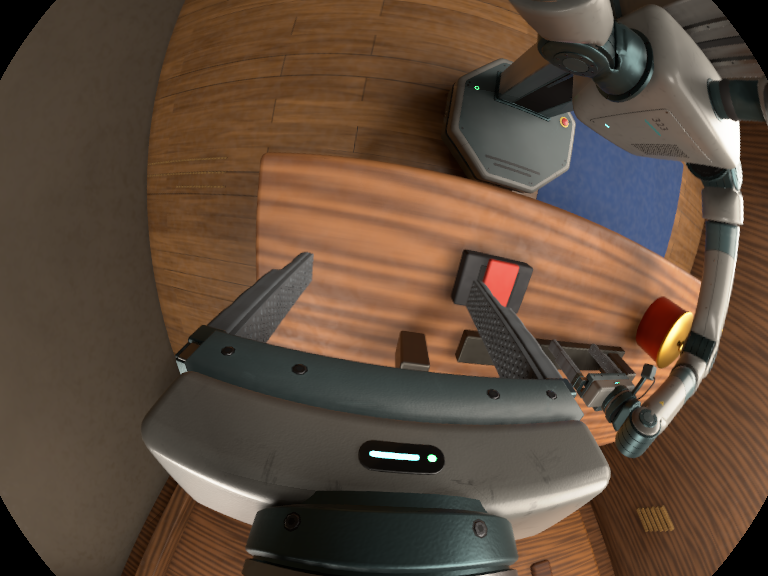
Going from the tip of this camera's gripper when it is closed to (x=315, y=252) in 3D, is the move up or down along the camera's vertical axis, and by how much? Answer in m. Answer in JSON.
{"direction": "up", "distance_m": 0.060}

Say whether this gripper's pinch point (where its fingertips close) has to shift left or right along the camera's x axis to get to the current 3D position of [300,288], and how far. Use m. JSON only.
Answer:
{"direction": "left", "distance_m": 0.066}

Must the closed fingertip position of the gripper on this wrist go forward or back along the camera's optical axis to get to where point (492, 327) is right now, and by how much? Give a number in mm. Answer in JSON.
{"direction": "back", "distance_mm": 54}

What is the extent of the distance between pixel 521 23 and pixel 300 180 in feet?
4.980

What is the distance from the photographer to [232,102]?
985 mm

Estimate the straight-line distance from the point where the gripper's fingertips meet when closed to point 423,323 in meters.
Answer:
0.337

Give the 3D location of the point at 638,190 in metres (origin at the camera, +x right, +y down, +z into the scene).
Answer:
(1.614, -0.618, 1.026)

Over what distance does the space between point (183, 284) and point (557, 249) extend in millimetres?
1970

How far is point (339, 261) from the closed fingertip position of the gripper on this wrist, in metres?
0.292

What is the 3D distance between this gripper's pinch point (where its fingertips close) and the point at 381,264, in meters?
0.276

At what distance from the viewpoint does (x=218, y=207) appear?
1.221 meters

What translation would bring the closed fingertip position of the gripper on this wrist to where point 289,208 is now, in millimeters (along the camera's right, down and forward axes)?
(-179, -139, 237)

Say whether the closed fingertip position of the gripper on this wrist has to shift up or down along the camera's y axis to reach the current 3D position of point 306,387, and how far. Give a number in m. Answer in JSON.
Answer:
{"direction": "down", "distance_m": 0.033}

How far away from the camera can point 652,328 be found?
455 millimetres

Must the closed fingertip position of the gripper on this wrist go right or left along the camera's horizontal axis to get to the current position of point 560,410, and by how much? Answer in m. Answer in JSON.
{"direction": "right", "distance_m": 0.051}

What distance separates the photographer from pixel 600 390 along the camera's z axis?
31.9cm

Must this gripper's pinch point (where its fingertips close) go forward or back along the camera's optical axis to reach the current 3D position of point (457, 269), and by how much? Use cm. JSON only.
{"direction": "forward", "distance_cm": 27.0}

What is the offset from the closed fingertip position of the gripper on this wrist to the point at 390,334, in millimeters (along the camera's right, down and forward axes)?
(7, 103, 333)

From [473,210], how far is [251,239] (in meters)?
1.235

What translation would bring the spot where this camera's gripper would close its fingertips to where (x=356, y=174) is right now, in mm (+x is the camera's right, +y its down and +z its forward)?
(-53, -187, 210)
